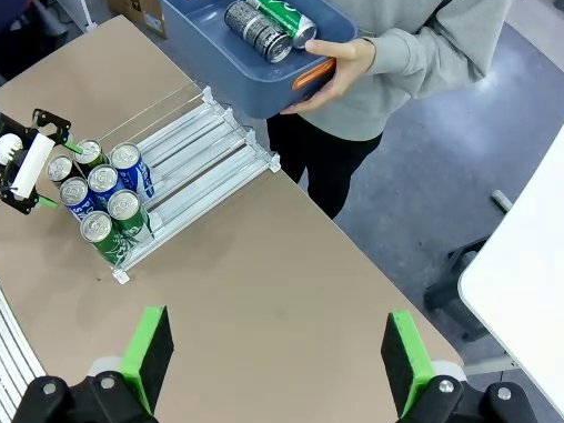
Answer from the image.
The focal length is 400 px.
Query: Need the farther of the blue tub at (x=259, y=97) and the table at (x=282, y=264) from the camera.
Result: the table
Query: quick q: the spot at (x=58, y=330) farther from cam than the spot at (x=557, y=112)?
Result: no
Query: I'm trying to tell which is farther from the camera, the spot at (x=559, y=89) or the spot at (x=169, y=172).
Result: the spot at (x=559, y=89)
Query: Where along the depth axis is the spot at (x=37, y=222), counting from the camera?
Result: 701 millimetres
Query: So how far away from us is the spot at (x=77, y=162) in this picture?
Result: 628 millimetres
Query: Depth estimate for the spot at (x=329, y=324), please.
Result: 678 millimetres
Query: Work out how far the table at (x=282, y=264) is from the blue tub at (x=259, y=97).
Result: 324 millimetres
